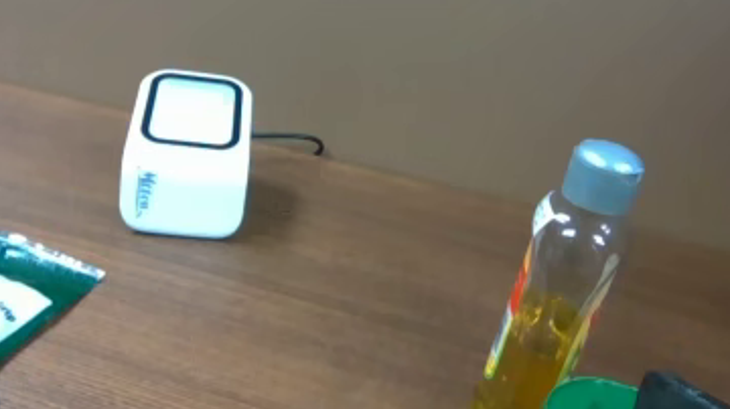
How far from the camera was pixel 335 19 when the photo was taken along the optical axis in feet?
1.902

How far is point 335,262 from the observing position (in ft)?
1.587

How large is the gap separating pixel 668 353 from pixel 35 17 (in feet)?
2.057

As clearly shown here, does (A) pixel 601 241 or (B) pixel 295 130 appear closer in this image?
(A) pixel 601 241

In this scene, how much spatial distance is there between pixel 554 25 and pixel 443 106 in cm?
11.6

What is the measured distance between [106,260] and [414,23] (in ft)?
1.060

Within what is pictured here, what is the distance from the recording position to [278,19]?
588 millimetres

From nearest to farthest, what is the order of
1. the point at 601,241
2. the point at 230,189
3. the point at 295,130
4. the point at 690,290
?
the point at 601,241 → the point at 230,189 → the point at 690,290 → the point at 295,130

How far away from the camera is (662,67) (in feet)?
1.816

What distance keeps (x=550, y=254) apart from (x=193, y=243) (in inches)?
10.22

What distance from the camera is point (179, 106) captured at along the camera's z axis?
0.488 metres

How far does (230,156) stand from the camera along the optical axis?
465mm

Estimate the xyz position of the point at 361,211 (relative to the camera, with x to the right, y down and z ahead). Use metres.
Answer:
(-0.004, 0.005, 0.561)

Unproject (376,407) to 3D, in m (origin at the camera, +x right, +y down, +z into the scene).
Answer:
(0.005, 0.110, 0.367)

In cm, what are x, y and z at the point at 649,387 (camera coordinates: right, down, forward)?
(3.9, 2.5, 9.6)

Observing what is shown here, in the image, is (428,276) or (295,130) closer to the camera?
(428,276)

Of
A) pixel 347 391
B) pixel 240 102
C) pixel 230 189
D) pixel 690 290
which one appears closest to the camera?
pixel 347 391

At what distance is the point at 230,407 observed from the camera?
34.5cm

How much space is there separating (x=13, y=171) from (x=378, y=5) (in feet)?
1.099

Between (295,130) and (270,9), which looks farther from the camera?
(295,130)

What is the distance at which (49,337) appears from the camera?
0.360 metres

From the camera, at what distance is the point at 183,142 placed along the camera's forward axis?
46.3 centimetres

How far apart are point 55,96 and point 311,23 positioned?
0.285 metres
